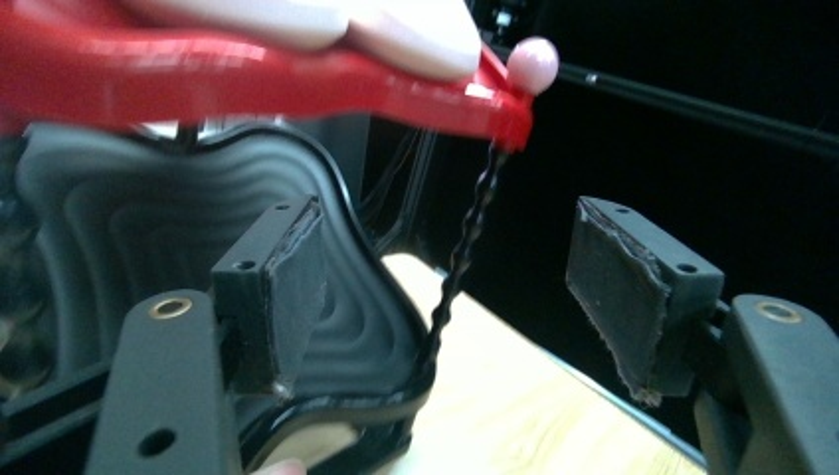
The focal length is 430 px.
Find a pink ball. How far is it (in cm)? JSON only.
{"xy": [535, 66], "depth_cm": 26.1}
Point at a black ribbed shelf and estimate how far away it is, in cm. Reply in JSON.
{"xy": [200, 226], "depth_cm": 32.6}
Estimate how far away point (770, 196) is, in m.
0.968
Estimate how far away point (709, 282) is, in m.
0.075
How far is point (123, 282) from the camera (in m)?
0.273
